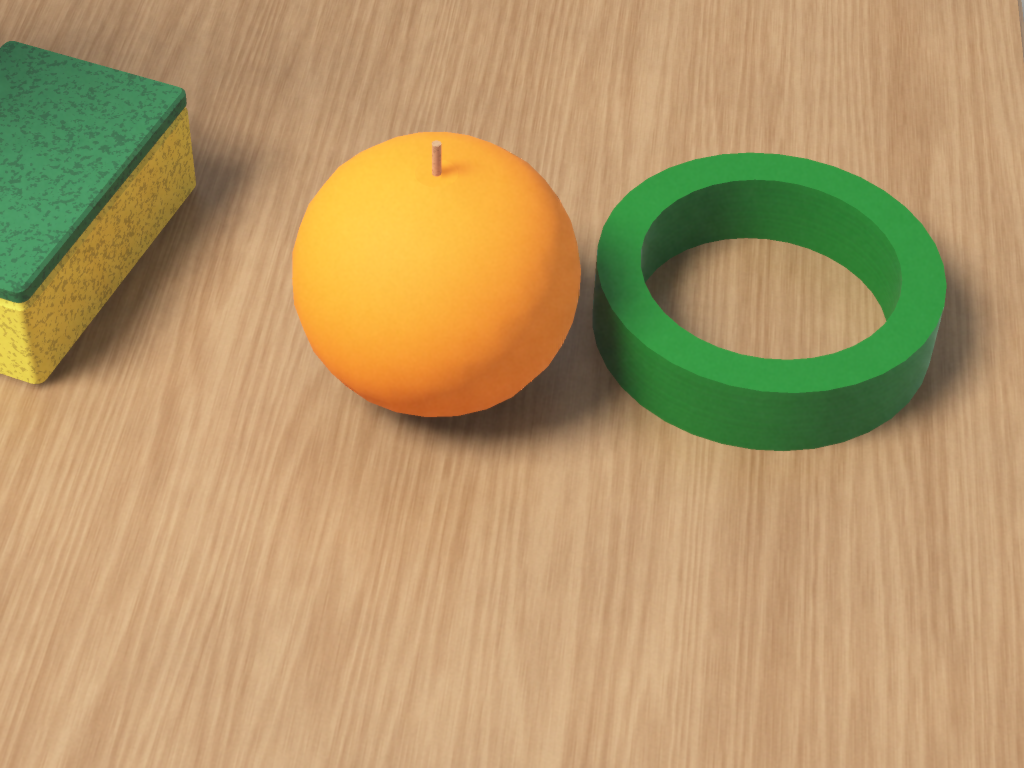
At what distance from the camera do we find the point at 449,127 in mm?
660

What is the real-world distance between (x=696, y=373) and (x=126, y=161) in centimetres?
17.7

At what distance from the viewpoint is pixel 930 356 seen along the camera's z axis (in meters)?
0.585

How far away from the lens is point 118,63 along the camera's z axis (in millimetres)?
679

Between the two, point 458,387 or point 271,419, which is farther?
point 271,419

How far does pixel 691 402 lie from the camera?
1.842 ft

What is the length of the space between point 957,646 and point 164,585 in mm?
208

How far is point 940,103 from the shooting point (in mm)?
676

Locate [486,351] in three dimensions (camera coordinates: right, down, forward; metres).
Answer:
(-0.007, -0.009, 0.529)

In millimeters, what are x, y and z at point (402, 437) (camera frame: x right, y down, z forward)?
(-31, 15, 566)

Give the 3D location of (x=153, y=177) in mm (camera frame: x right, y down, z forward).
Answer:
(-108, -62, 603)

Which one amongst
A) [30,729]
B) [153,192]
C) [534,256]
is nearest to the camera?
[30,729]

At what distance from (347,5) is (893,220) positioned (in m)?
0.218

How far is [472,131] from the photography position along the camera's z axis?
65.9 cm

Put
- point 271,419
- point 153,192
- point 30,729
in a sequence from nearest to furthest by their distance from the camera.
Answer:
point 30,729 → point 271,419 → point 153,192

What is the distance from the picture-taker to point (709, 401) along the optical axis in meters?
0.558

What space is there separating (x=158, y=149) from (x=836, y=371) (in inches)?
8.33

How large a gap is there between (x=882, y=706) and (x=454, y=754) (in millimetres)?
109

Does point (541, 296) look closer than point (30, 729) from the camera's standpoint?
No

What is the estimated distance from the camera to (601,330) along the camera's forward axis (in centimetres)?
58.5

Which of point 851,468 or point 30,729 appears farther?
point 851,468

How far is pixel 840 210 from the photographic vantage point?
60.7 cm

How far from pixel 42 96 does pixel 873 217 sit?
252 mm
